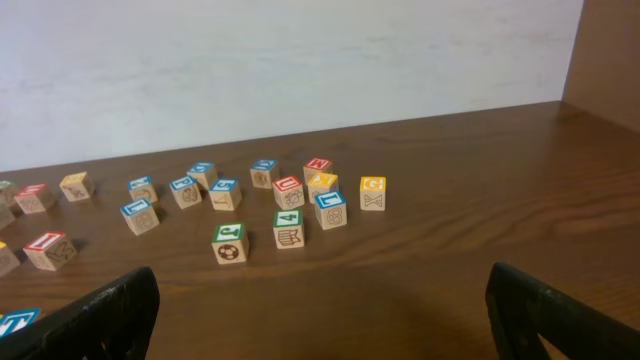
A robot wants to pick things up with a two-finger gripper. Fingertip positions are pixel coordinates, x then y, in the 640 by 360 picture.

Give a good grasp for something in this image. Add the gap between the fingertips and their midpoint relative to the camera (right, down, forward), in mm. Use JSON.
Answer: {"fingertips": [[30, 262], [79, 253]], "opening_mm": 52, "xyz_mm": [-298, 90, 366]}

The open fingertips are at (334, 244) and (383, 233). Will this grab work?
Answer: No

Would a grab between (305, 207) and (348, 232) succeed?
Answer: Yes

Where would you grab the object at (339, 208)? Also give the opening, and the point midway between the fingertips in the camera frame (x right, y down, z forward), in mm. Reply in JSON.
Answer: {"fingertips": [[308, 221], [352, 211]], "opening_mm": 54, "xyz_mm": [17, 45, 384]}

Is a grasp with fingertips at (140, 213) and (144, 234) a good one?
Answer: Yes

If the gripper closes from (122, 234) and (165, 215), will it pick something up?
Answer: Yes

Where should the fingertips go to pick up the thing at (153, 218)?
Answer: [[121, 232], [164, 213]]

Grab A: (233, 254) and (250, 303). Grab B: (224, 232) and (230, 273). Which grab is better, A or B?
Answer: B

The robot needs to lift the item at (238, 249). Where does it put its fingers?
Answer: [[210, 252], [258, 246]]

